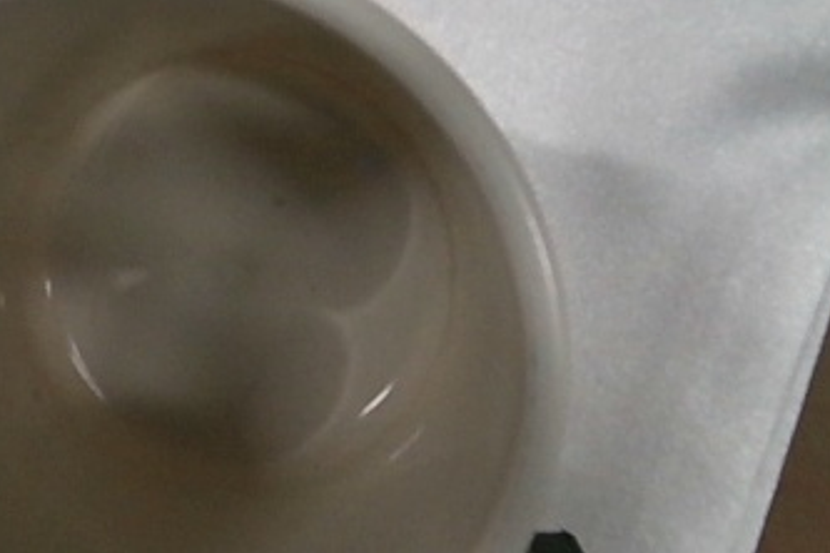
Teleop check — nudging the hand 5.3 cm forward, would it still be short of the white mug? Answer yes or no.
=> no
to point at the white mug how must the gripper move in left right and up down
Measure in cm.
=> left 2.1 cm / up 2.6 cm
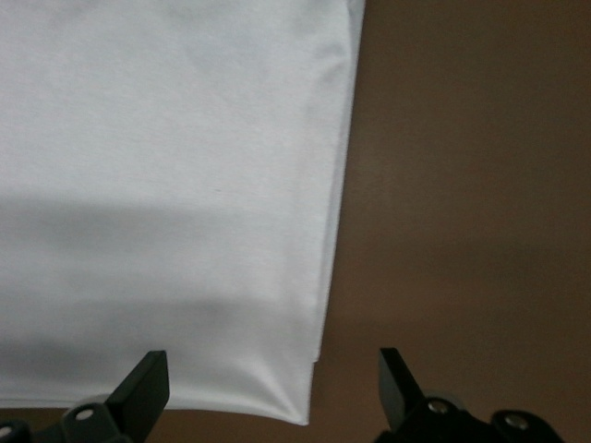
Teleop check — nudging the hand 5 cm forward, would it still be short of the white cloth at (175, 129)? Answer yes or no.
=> yes
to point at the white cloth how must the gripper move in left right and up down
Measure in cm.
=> left 6.9 cm / up 11.3 cm
